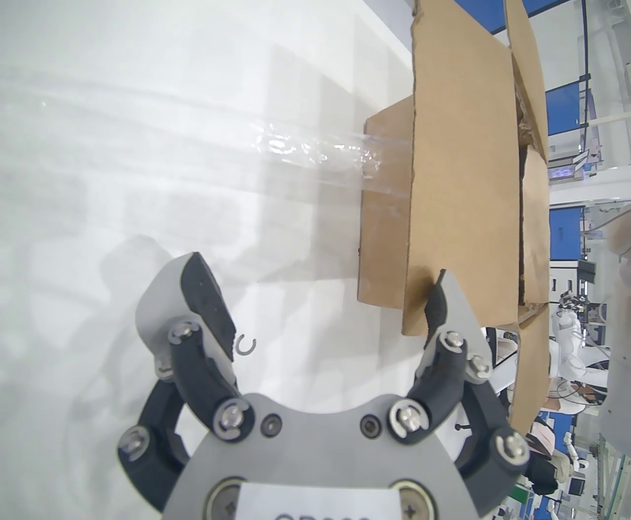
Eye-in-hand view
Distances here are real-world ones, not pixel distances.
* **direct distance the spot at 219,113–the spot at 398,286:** 22.7 cm
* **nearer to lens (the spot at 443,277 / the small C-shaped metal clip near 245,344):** the spot at 443,277
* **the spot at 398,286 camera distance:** 24.6 cm
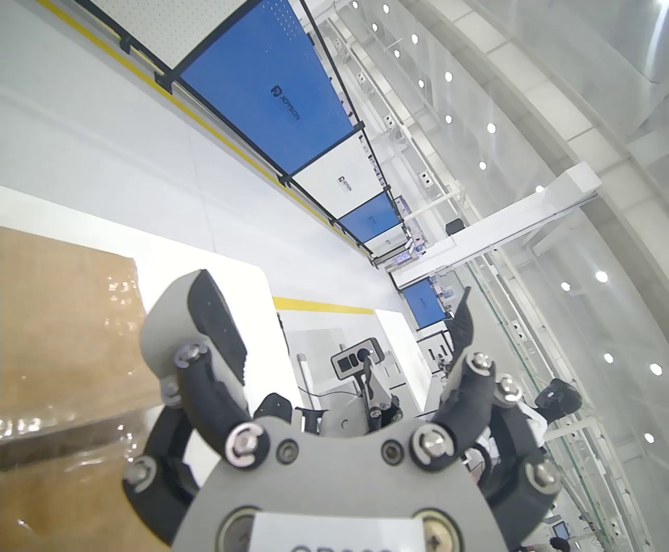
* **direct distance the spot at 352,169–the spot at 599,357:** 616.3 cm
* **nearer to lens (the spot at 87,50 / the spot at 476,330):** the spot at 476,330
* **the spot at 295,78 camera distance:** 203.2 cm
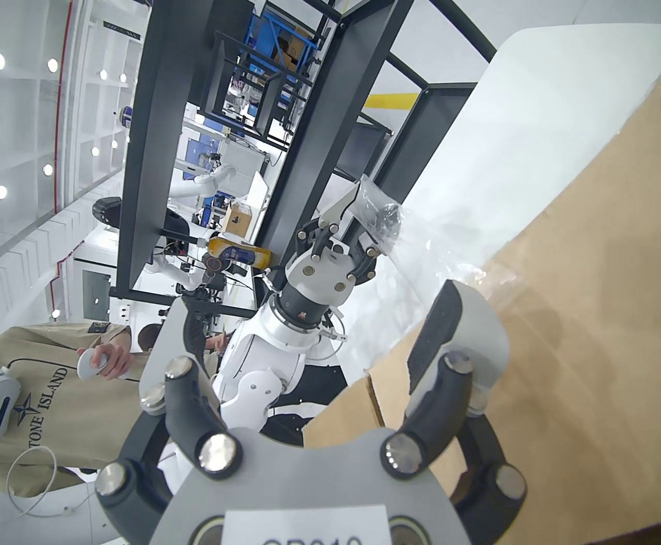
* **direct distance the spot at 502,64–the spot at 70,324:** 116.1 cm
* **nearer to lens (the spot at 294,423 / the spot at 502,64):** the spot at 502,64
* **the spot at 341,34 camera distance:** 64.2 cm
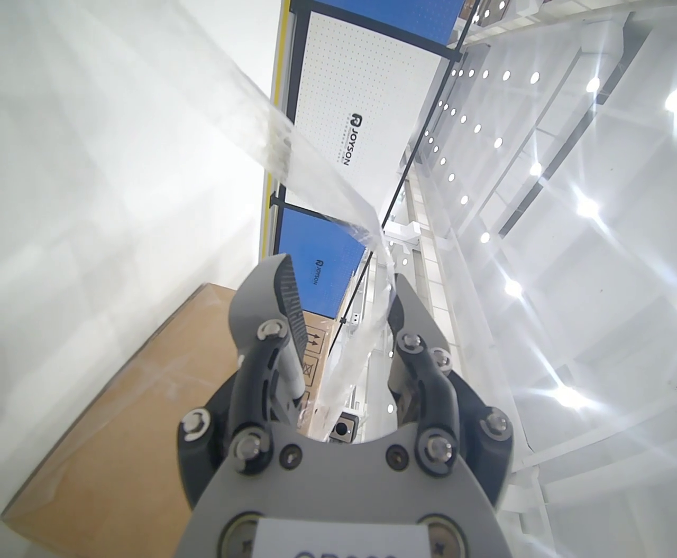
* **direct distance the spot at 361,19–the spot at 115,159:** 222.0 cm
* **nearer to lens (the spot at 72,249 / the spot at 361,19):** the spot at 72,249
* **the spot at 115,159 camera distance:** 14.3 cm
